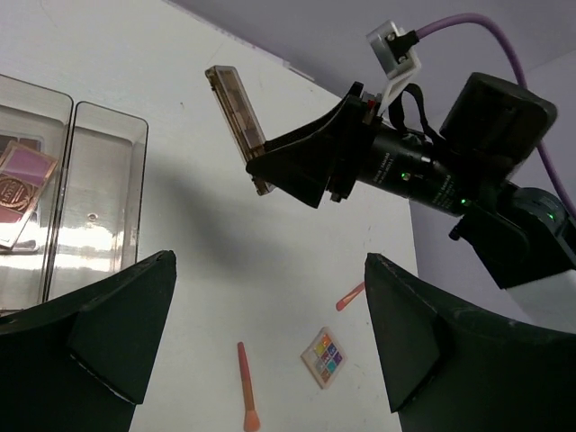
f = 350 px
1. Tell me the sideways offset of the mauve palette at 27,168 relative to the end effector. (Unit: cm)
Something like 26.6 centimeters to the left.
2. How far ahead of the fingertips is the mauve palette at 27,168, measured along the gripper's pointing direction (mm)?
About 193 millimeters along the axis.
